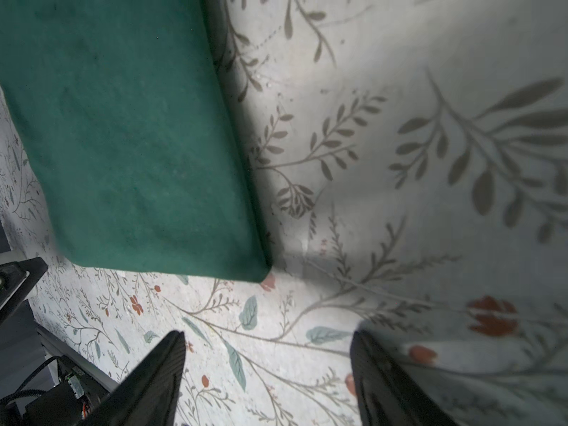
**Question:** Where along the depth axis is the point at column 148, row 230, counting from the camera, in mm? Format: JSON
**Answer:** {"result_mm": 132}

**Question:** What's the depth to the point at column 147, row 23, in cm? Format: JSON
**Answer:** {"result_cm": 9.6}

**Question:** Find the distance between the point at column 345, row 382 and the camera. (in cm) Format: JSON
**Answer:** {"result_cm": 10.7}

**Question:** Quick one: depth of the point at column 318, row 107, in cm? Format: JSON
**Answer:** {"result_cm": 8.4}

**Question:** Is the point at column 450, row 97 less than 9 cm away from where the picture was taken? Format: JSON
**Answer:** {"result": true}

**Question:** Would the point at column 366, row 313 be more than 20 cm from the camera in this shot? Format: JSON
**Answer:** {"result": false}

